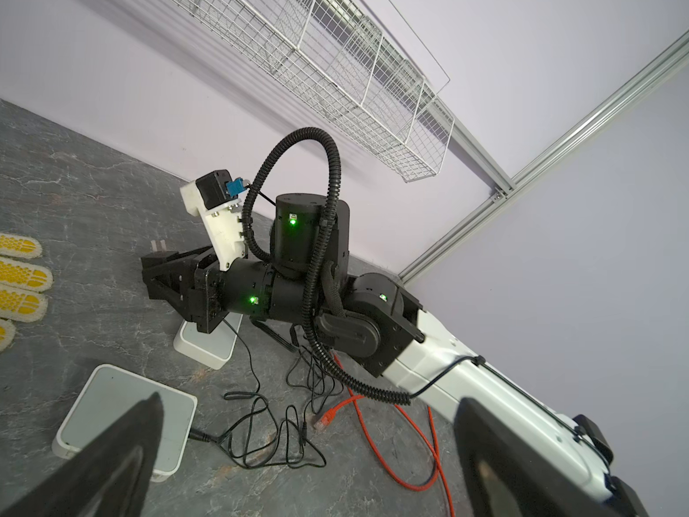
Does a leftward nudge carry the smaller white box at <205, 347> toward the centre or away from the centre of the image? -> Away from the centre
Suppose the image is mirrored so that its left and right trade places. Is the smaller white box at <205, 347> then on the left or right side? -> Right
